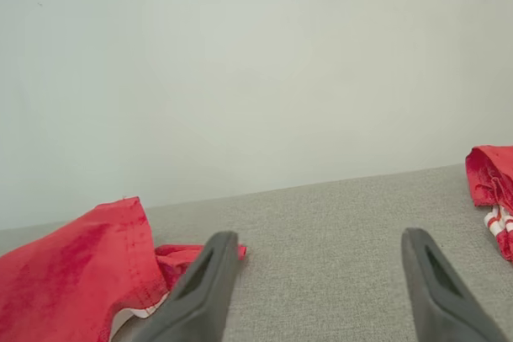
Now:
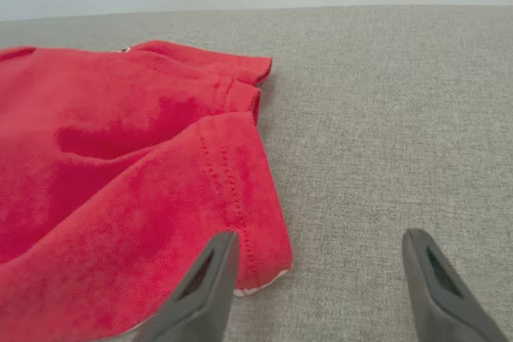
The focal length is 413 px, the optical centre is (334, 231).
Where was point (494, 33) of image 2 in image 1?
[395, 199]
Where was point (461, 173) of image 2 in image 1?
[376, 303]
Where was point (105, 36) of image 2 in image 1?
hidden
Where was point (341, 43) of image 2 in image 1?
[292, 222]
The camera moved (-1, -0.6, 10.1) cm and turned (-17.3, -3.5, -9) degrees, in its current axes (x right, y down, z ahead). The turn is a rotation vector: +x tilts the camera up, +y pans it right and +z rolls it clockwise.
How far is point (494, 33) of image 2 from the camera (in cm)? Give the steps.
Match in image 1: (395, 199)
Lens distortion: small
With the camera's turn undone = (395, 199) rotated by (17.3, 3.5, 9) degrees = (441, 79)
Shift in x = 441 - 494 = -53 px
Pixels from centre = 441 - 334 = 107 px
Depth = (focal length · move right - pixels from centre · move ahead) / shift = (413 · (-1) - 107 · 10.1) / (-53) = (-413 - 1080.7) / (-53) = -1493.7 / (-53) = 28.2 cm
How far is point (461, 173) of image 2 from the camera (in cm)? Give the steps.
Match in image 1: (376, 303)
Lens distortion: small
With the camera's turn undone = (376, 303) rotated by (17.3, 3.5, 9) degrees = (399, 186)
Shift in x = 399 - 461 = -62 px
Pixels from centre = 399 - 334 = 65 px
Depth = (focal length · move right - pixels from centre · move ahead) / shift = (413 · (-1) - 65 · 10.1) / (-62) = (-413 - 656.5) / (-62) = -1069.5 / (-62) = 17.2 cm
